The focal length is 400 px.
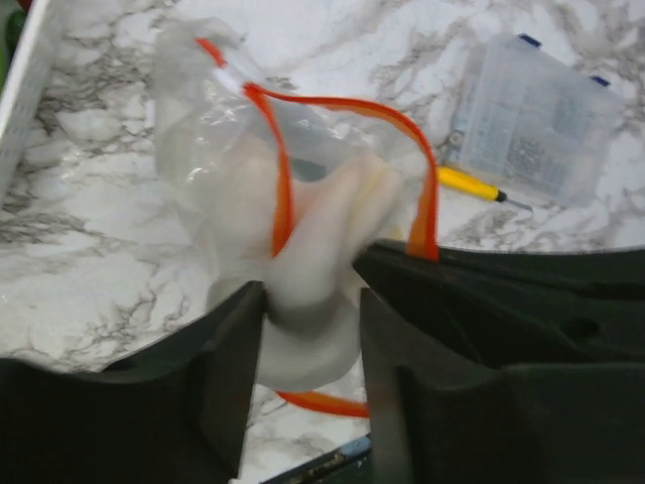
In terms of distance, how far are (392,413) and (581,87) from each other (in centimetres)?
49.1

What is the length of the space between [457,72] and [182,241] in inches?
12.71

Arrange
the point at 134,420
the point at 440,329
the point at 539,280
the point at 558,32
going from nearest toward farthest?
the point at 134,420
the point at 539,280
the point at 440,329
the point at 558,32

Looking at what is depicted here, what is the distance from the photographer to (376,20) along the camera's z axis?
0.36 meters

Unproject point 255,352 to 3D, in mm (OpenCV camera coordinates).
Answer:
(-24, 36, 136)

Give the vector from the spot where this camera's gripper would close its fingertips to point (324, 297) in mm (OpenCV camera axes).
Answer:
(6, 1, 1)

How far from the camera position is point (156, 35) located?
29.7 centimetres

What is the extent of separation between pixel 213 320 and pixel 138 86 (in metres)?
0.27

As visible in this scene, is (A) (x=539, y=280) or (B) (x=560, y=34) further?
(B) (x=560, y=34)

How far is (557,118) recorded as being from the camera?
433 mm

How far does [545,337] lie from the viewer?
0.371ft

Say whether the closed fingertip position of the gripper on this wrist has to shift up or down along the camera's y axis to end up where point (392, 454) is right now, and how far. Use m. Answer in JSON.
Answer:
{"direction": "down", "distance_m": 0.022}

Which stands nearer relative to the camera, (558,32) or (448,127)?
(448,127)

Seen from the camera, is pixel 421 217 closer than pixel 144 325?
Yes

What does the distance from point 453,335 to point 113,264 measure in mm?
276

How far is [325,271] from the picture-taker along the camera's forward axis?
0.15 m

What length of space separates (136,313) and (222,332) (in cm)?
26.8

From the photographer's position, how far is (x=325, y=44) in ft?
1.15

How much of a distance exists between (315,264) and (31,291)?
265 millimetres

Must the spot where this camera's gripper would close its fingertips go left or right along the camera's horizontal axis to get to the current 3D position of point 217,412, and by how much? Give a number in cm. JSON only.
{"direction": "left", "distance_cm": 1.9}

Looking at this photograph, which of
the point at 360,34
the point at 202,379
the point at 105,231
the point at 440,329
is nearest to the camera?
the point at 202,379

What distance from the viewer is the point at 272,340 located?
6.26 inches

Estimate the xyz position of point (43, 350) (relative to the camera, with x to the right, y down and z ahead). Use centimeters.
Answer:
(-22.0, 8.1, 30.5)

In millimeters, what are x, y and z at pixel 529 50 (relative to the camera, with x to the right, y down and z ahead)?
(204, -195, 389)

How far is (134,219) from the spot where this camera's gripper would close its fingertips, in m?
0.22

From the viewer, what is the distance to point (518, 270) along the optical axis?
5.03 inches

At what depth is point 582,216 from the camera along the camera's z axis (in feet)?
1.74
